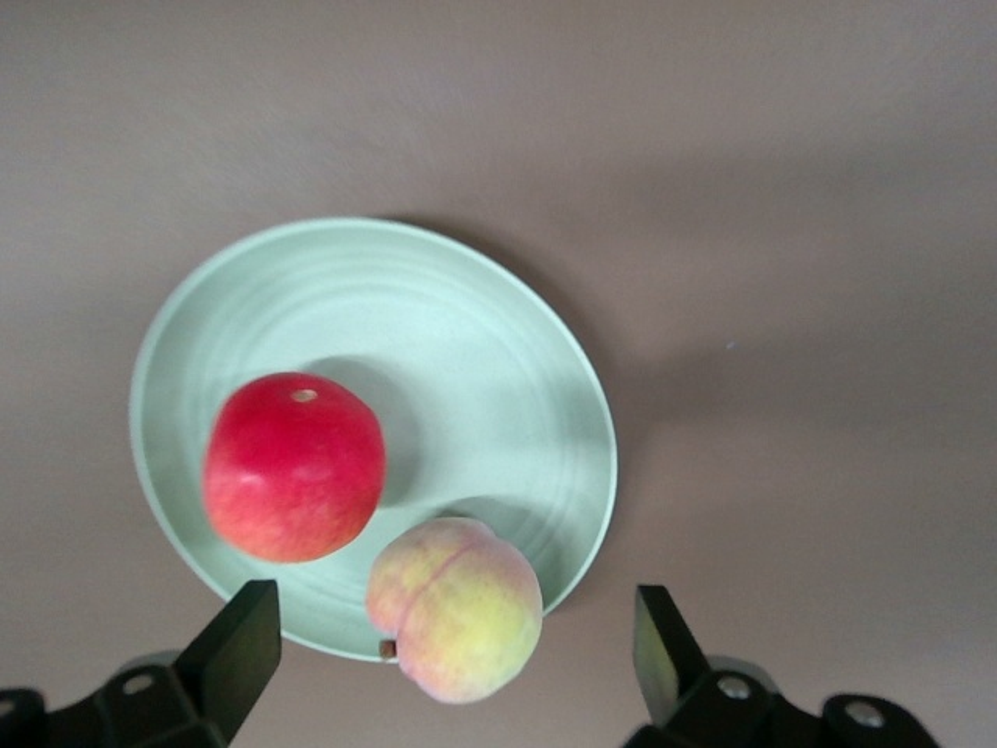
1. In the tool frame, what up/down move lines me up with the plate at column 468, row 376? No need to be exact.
0.05 metres up
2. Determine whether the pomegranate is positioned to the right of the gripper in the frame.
no
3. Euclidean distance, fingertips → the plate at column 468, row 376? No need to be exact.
~0.14 metres
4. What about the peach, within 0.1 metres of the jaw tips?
yes
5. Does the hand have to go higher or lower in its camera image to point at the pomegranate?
up
